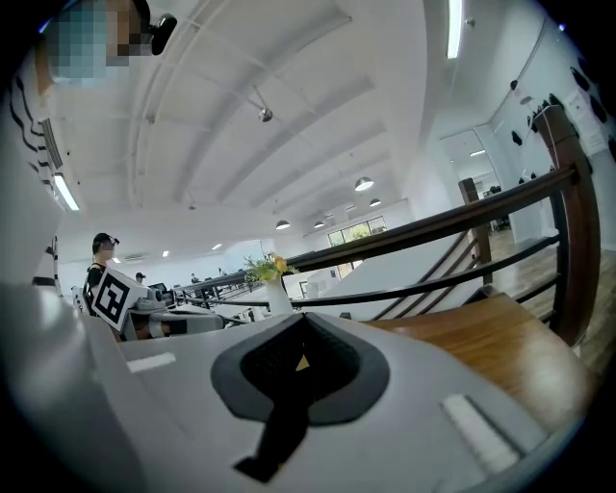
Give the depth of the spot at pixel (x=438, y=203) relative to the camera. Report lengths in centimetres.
Approximately 223.0 cm.

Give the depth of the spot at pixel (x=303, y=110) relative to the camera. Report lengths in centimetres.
Approximately 221.2 cm.

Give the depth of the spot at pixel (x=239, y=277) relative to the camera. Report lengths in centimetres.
Approximately 97.1 cm.

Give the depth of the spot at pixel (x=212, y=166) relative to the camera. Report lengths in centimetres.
Approximately 278.6 cm.

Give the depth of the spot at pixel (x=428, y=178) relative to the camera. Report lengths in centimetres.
Approximately 223.1 cm.

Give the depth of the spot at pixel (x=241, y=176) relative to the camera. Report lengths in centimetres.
Approximately 345.1 cm.

